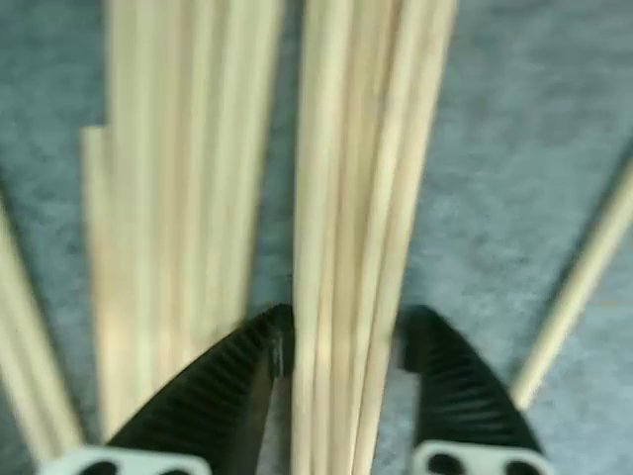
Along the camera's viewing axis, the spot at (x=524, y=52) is 10cm out.
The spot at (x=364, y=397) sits 12cm from the camera.
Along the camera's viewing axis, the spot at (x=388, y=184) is 10cm out.
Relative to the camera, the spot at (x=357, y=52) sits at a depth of 9cm.
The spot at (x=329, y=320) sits 12cm from the camera.
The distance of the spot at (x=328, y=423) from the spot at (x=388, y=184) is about 7cm.
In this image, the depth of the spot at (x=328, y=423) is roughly 13cm.
